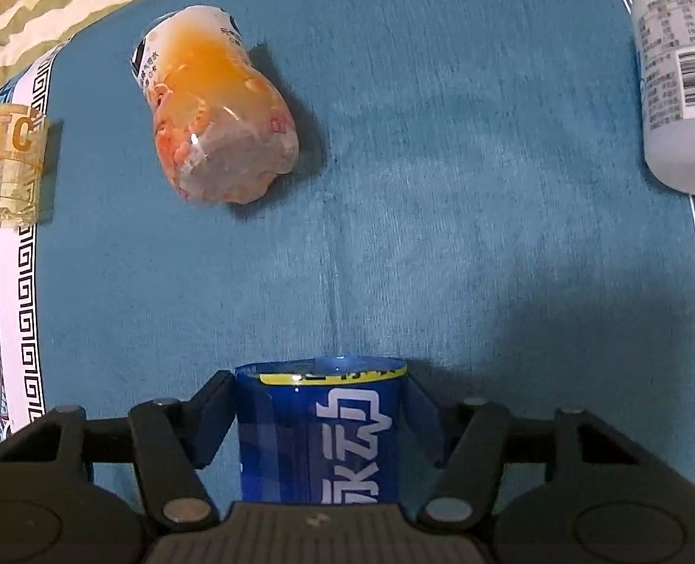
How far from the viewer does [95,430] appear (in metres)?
0.08

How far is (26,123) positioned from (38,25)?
23.91 inches

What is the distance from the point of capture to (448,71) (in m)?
0.18

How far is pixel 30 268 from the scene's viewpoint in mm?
265

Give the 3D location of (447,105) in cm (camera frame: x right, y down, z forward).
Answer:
(4.5, -7.8, 18.3)

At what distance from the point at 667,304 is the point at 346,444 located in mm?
142

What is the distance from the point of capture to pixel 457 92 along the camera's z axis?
0.597 ft

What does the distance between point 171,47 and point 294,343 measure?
14.5cm

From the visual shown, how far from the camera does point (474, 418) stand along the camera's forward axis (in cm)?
8.9

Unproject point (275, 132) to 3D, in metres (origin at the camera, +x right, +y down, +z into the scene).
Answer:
(-0.027, -0.058, 0.166)

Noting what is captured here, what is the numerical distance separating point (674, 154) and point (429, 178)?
0.338 ft

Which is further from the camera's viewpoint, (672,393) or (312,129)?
(312,129)

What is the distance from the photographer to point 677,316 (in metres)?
0.15

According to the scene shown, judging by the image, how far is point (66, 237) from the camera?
253 mm

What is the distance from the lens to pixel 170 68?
16.2cm

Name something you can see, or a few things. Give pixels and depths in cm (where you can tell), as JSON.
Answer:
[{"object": "yellow clear cup", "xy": [4, 166]}, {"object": "blue plastic cup", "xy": [321, 434], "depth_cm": 12.3}, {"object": "orange cup", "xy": [217, 111], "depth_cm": 15.3}]

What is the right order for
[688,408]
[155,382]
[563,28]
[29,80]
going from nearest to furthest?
[688,408]
[563,28]
[155,382]
[29,80]

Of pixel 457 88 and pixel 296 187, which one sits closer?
pixel 457 88
